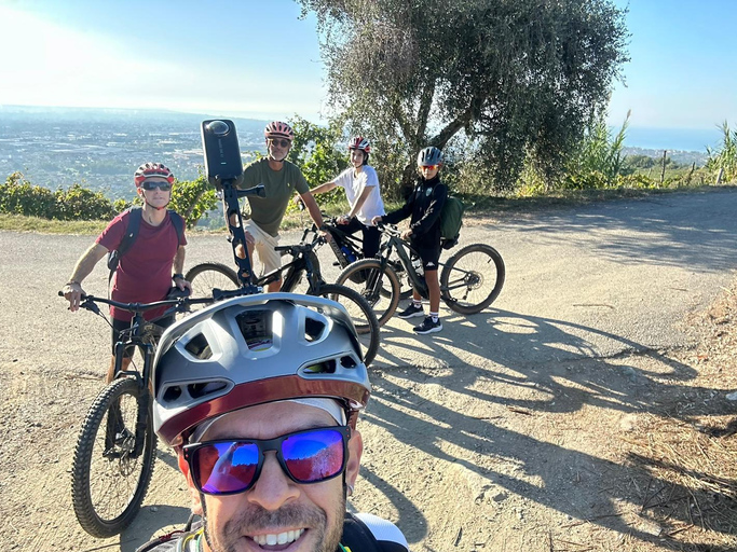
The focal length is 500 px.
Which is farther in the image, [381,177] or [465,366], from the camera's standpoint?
[381,177]

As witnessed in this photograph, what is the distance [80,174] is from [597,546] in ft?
88.9

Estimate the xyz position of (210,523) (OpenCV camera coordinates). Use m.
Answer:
(-0.38, 0.60, 1.21)

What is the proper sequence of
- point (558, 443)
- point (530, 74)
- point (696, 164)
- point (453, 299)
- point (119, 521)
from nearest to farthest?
point (119, 521)
point (558, 443)
point (453, 299)
point (530, 74)
point (696, 164)

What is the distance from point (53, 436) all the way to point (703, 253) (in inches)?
367

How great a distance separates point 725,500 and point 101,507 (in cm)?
387

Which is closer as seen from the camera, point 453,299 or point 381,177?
point 453,299

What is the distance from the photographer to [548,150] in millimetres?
12354

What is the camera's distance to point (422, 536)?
2.92 meters

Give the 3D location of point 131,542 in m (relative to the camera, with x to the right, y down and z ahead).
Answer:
(-1.38, 1.56, 2.90)

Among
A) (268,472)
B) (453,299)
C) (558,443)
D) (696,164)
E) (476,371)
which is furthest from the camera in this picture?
(696,164)

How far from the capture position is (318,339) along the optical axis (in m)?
1.42

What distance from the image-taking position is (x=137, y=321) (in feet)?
10.4

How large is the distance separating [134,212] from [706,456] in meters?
4.45

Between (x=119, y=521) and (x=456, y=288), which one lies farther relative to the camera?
(x=456, y=288)

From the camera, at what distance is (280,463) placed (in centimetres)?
123

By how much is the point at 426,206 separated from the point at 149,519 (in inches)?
151

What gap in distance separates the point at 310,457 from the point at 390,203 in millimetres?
11190

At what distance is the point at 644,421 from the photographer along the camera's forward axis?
397 centimetres

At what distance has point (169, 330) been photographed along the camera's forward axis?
1347mm

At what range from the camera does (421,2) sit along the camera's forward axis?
34.3ft

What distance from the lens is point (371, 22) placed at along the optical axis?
35.9 feet

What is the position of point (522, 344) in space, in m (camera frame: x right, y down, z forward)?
(1.65, 0.73, 5.28)
